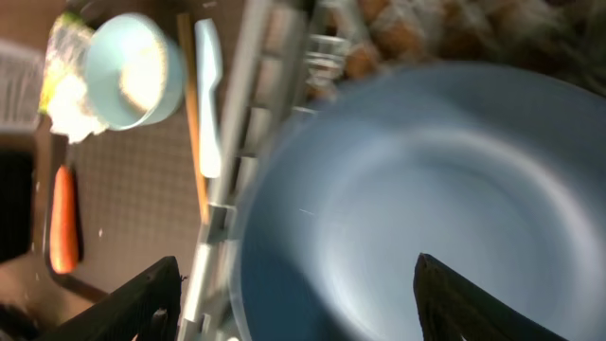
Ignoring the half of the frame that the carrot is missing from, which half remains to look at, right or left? left
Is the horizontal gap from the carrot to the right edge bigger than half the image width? yes
